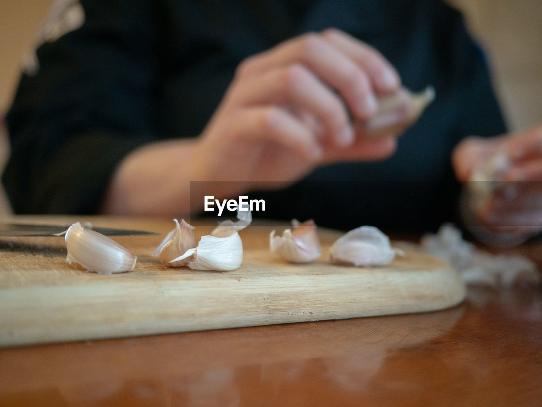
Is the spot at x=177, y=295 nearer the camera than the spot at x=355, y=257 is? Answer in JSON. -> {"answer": true}
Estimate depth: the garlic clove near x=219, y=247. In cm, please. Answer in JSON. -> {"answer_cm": 24.2}
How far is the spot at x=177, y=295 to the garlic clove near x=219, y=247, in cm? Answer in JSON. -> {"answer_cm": 2.7}
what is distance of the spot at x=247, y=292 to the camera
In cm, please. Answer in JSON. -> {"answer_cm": 23.2}
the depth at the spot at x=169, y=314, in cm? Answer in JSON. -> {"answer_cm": 22.3}
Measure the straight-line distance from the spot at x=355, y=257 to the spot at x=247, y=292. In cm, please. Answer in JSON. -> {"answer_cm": 5.3}
